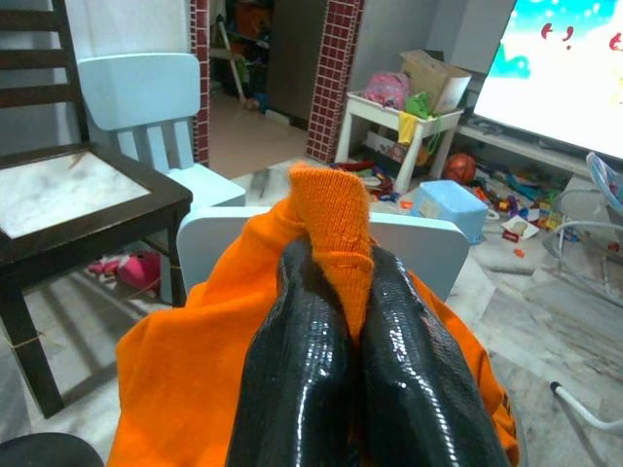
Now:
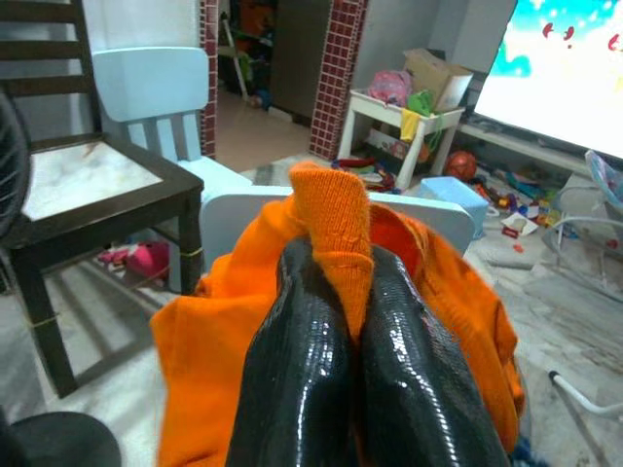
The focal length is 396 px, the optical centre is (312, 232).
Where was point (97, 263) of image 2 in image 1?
[88, 274]
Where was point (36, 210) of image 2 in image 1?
[16, 227]
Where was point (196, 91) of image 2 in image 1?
[187, 98]
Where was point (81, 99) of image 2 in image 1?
[67, 108]
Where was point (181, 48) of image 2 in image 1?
[171, 54]
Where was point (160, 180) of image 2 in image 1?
[147, 192]
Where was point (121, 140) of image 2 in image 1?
[109, 149]
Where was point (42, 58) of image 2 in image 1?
[25, 68]
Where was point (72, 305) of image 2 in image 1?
[61, 319]
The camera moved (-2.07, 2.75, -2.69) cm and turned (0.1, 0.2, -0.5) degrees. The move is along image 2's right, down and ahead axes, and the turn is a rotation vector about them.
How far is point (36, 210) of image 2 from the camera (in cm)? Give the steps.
Same point in image 1: (16, 227)
Lens distortion: small
Corrected for the turn = (16, 227) rotated by (-0.1, -0.2, 0.5) degrees = (14, 225)
Shift in x = 14 - 36 = -22 px
Pixels from centre = 14 - 312 = -298 px
Depth = (focal length * move right - pixels from centre * move ahead) / shift = (396 * (-2.07) - (-298) * (-2.69)) / (-22) = (-819.72 - 801.62) / (-22) = -1621.34 / (-22) = 73.7 cm
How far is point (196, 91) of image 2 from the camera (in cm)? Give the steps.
Same point in image 1: (187, 98)
Lens distortion: small
Corrected for the turn = (187, 98) rotated by (-0.1, -0.2, 0.5) degrees = (187, 98)
Shift in x = 187 - 196 = -9 px, too small to triangulate
Depth ~ 124.1 cm
